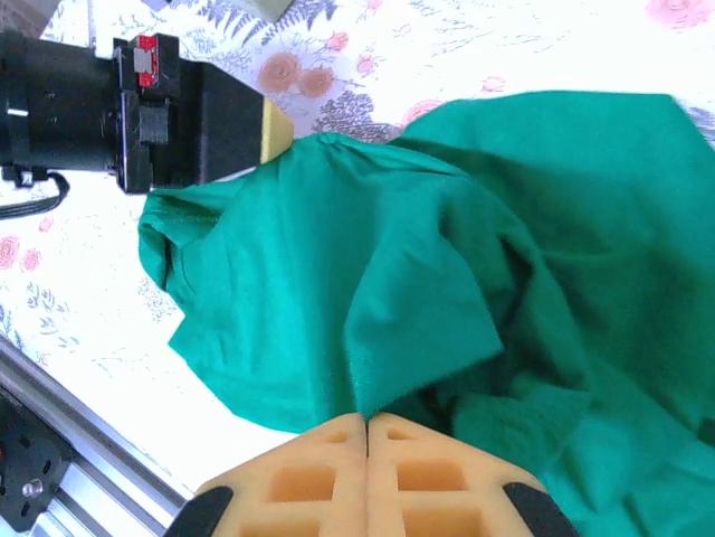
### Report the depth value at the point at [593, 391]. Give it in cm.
19.9

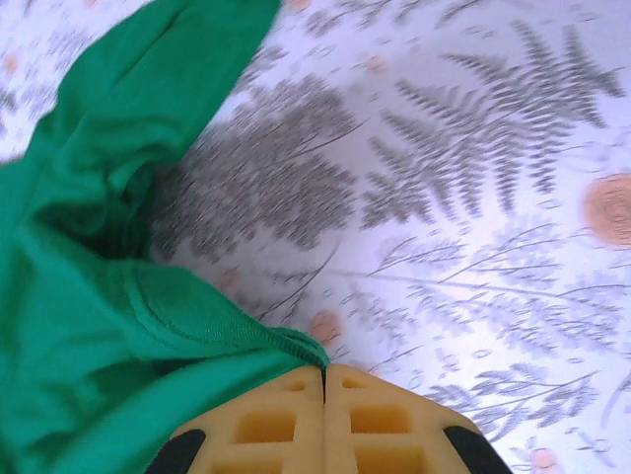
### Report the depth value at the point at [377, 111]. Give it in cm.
23.0

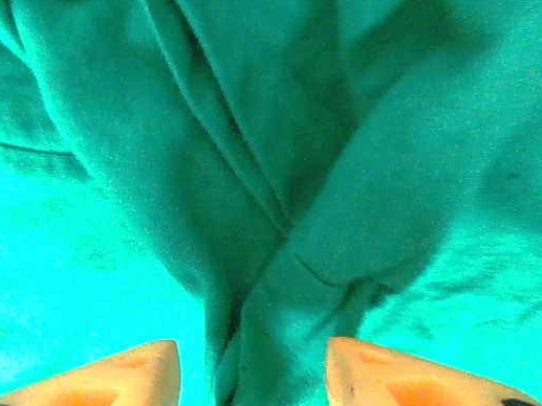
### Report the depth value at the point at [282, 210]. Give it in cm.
12.2

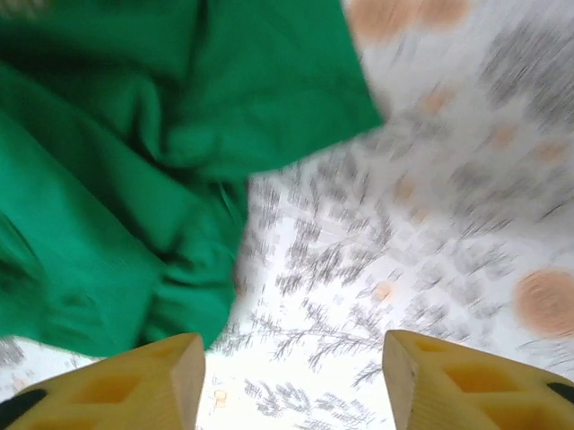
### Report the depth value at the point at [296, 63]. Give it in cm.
24.9

